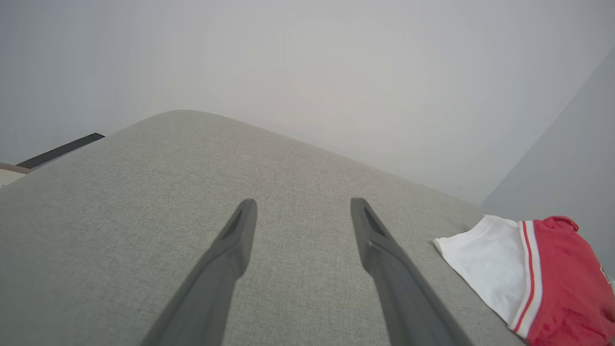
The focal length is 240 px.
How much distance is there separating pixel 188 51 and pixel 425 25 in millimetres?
631

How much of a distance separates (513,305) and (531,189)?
2.273ft

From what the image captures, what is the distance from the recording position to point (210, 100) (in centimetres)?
72.9

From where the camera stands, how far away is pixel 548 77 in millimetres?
570

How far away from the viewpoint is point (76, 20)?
2.105 ft

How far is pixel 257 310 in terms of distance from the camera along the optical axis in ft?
0.629

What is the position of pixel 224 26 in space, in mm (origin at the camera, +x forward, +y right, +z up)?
(613, -214, 373)

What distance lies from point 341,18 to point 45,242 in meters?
0.645

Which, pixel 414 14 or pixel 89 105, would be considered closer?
pixel 414 14

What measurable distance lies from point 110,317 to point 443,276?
31.9 centimetres

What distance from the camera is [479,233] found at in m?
0.346

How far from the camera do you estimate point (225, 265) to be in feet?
0.232

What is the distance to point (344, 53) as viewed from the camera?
0.605 m

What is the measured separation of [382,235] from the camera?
3.28 inches

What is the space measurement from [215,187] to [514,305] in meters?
0.374

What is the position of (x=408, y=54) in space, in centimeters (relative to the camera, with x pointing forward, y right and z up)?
(58.7, 25.8, 28.5)

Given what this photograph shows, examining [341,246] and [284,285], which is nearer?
[284,285]

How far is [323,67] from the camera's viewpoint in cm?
63.0

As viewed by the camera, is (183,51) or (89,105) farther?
(89,105)

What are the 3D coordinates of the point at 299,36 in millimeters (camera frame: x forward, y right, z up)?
(599, -17, 335)

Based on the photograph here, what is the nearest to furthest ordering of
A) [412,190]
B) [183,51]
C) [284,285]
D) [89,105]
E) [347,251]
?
[284,285] < [347,251] < [412,190] < [183,51] < [89,105]

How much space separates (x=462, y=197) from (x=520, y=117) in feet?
0.950

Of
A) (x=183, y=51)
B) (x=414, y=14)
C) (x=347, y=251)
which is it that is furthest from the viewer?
(x=183, y=51)
